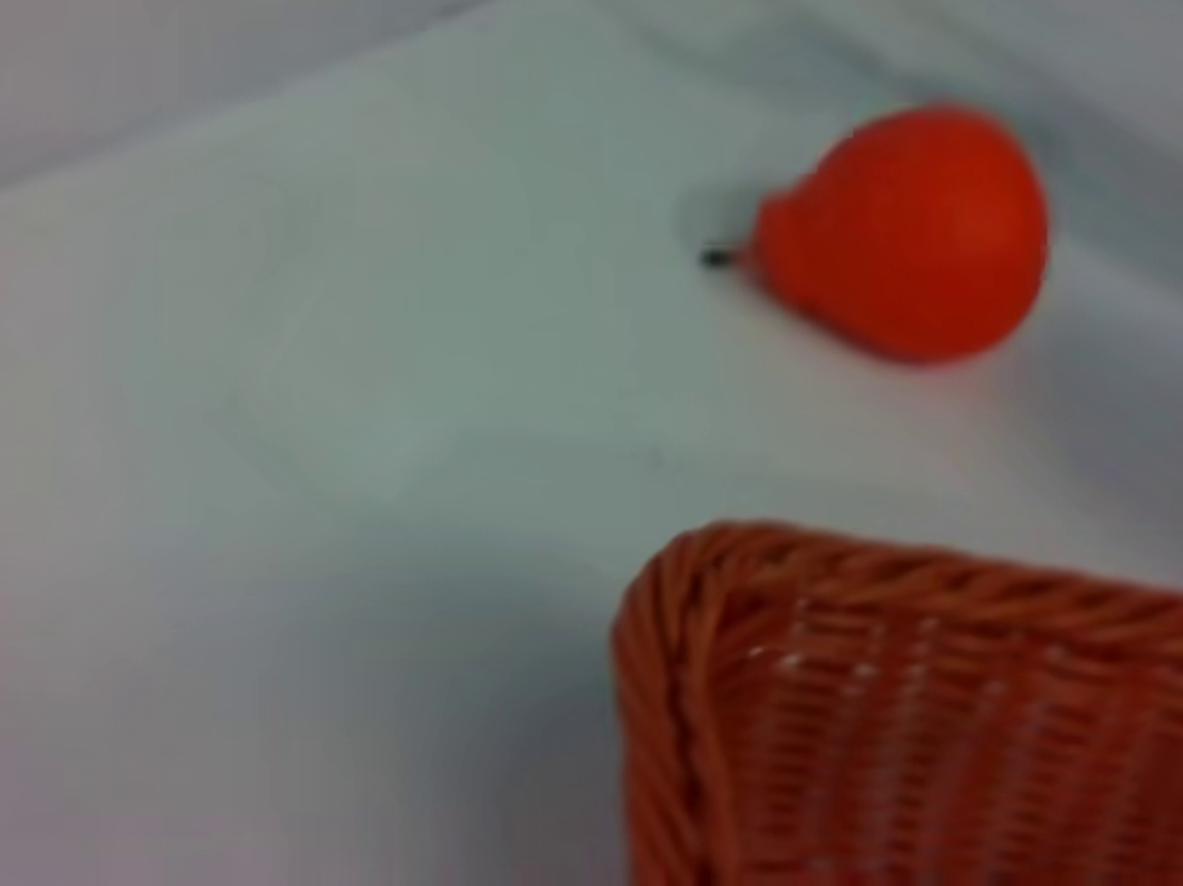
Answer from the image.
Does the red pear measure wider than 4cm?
Yes
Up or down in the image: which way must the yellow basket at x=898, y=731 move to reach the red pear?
Up
